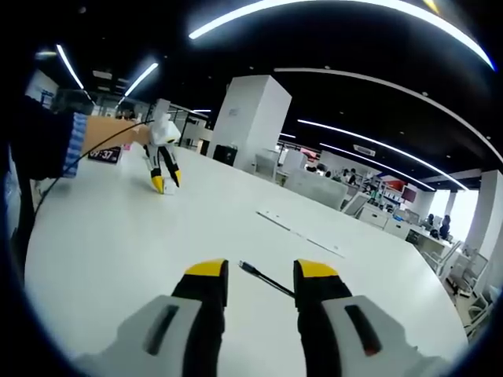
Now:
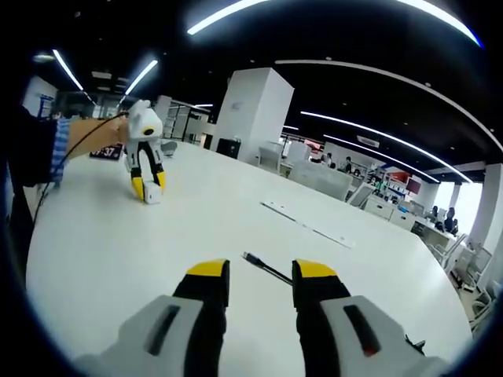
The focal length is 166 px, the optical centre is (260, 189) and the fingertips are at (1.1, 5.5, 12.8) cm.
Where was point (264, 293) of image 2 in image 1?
[259, 300]
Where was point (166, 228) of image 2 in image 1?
[163, 234]
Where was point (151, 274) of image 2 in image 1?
[148, 277]
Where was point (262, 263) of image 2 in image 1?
[258, 271]
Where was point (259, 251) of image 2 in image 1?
[254, 260]
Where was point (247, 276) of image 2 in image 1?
[243, 283]
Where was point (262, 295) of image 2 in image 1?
[258, 303]
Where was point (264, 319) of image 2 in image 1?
[260, 325]
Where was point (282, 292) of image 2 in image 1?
[277, 300]
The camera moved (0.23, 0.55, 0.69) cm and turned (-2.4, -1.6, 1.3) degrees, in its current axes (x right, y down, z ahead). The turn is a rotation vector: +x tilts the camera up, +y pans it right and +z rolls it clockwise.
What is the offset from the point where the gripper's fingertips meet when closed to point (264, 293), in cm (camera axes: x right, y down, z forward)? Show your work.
In image 1: (259, 300)
Lens distortion: too large to triangulate
Depth by eye ≈ 18.0 cm
Right of the camera ≈ 0.6 cm
Down from the camera ≈ 13.2 cm
From the fingertips = (right, down, depth) − fingertips = (0.6, 13.2, 18.0) − (1.1, 5.5, 12.8) = (-0.5, 7.7, 5.2) cm
If I closed now, would that point be between the fingertips? no
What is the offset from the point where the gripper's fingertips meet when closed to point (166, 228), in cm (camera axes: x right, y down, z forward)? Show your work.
In image 1: (163, 234)
Lens distortion: too large to triangulate
Depth by eye ≈ 24.2 cm
Right of the camera ≈ -15.8 cm
Down from the camera ≈ 6.7 cm
From the fingertips = (right, down, depth) − fingertips = (-15.8, 6.7, 24.2) − (1.1, 5.5, 12.8) = (-16.9, 1.2, 11.4) cm
If I closed now, would that point be between the fingertips? no
